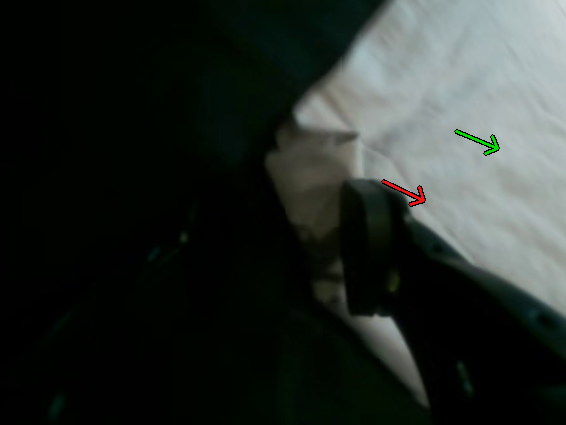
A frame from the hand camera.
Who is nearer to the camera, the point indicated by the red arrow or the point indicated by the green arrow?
The point indicated by the red arrow.
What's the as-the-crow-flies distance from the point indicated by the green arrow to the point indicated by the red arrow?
3.0 in.
